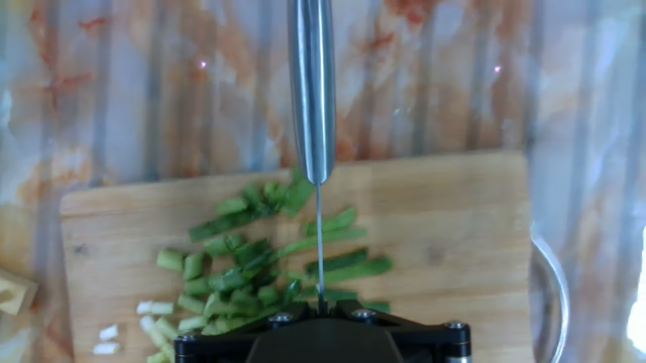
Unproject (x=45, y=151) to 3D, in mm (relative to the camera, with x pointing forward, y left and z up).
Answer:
(347, 213, 28)

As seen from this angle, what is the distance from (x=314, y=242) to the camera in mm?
327

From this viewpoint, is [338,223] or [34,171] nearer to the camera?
[338,223]

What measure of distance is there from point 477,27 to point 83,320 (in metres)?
0.36

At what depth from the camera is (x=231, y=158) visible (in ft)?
1.13

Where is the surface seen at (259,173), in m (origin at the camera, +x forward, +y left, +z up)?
(0.329, 0.048, 0.010)

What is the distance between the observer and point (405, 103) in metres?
0.34

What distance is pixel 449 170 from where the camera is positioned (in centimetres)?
32.3

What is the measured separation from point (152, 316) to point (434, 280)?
0.20 m

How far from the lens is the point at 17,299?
0.33 meters

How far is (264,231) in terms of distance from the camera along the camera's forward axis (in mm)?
328

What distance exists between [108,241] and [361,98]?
21.2 centimetres

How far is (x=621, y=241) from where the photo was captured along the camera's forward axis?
0.34 metres

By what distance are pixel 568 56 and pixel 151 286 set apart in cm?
34.7

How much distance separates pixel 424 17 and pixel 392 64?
0.04 metres

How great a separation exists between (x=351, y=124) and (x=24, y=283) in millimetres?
271

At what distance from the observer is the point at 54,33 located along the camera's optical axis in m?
0.34

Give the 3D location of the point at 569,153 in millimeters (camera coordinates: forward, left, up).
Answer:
(337, -179, 25)

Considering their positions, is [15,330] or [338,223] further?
[15,330]

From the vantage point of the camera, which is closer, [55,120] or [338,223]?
[338,223]

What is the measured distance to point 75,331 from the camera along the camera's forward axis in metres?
0.33
